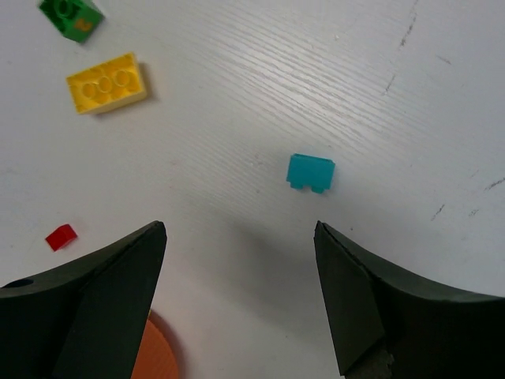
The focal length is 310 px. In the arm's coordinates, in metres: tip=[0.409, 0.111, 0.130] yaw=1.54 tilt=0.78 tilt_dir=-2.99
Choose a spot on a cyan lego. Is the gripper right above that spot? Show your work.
Cyan lego: at (312, 171)
Spot straight below the gripper: (269, 198)
Gap right in the picture: about 0.034 m
Gap up in the picture: about 0.024 m
Picture right, in the arm's axes = (cos(yaw), sin(yaw)) = (cos(1.54), sin(1.54)) = (0.031, 1.000)
Picture up, in the arm's axes = (-sin(yaw), cos(yaw)) = (-1.000, 0.031)
Move = gap right * picture right + gap up * picture up = 0.034 * (0.031, 1.000) + 0.024 * (-1.000, 0.031) = (-0.023, 0.035) m
Goal = tip + move = (0.409, 0.111) + (-0.023, 0.035) = (0.386, 0.146) m
Distance to move = sqrt((-0.023)^2 + 0.035^2) = 0.042 m
Lined up (within 0.02 m)? 0.042 >= 0.02, so no
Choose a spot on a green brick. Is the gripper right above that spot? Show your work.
Green brick: at (76, 17)
Spot straight below the gripper: (269, 198)
Gap right in the picture: about -0.149 m
Gap up in the picture: about 0.141 m
Picture right, in the arm's axes = (cos(yaw), sin(yaw)) = (cos(1.54), sin(1.54)) = (0.031, 1.000)
Picture up, in the arm's axes = (-sin(yaw), cos(yaw)) = (-1.000, 0.031)
Move = gap right * picture right + gap up * picture up = -0.149 * (0.031, 1.000) + 0.141 * (-1.000, 0.031) = (-0.146, -0.145) m
Goal = tip + move = (0.409, 0.111) + (-0.146, -0.145) = (0.263, -0.034) m
Distance to move = sqrt((-0.146)^2 + (-0.145)^2) = 0.206 m
Lined up (within 0.02 m)? 0.206 >= 0.02, so no
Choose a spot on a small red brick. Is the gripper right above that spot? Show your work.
Small red brick: at (64, 234)
Spot straight below the gripper: (269, 198)
Gap right in the picture: about -0.196 m
Gap up in the picture: about -0.039 m
Picture right, in the arm's axes = (cos(yaw), sin(yaw)) = (cos(1.54), sin(1.54)) = (0.031, 1.000)
Picture up, in the arm's axes = (-sin(yaw), cos(yaw)) = (-1.000, 0.031)
Move = gap right * picture right + gap up * picture up = -0.196 * (0.031, 1.000) + (-0.039) * (-1.000, 0.031) = (0.033, -0.197) m
Goal = tip + move = (0.409, 0.111) + (0.033, -0.197) = (0.442, -0.086) m
Distance to move = sqrt(0.033^2 + (-0.197)^2) = 0.200 m
Lined up (within 0.02 m)? 0.200 >= 0.02, so no
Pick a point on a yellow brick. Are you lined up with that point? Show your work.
Yellow brick: at (113, 84)
Spot straight below the gripper: (269, 198)
Gap right in the picture: about -0.124 m
Gap up in the picture: about 0.091 m
Picture right, in the arm's axes = (cos(yaw), sin(yaw)) = (cos(1.54), sin(1.54)) = (0.031, 1.000)
Picture up, in the arm's axes = (-sin(yaw), cos(yaw)) = (-1.000, 0.031)
Move = gap right * picture right + gap up * picture up = -0.124 * (0.031, 1.000) + 0.091 * (-1.000, 0.031) = (-0.095, -0.121) m
Goal = tip + move = (0.409, 0.111) + (-0.095, -0.121) = (0.314, -0.010) m
Distance to move = sqrt((-0.095)^2 + (-0.121)^2) = 0.154 m
Lined up (within 0.02 m)? 0.154 >= 0.02, so no
